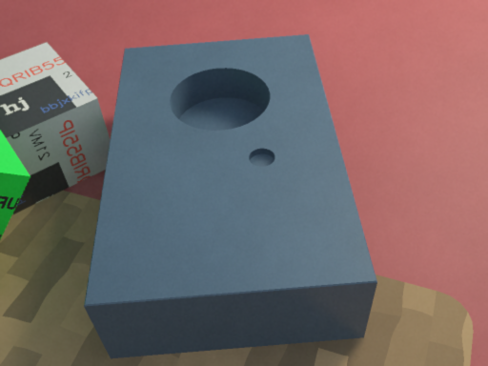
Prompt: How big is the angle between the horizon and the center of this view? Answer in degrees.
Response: about 47 degrees

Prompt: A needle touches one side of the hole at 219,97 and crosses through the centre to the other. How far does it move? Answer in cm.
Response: about 5 centimetres

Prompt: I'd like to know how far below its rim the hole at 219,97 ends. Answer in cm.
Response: about 2 centimetres

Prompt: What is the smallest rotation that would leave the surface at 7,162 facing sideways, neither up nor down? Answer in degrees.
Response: about 48 degrees

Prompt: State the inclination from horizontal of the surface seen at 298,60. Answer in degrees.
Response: about 0 degrees

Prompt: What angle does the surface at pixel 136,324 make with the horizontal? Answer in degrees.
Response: about 90 degrees

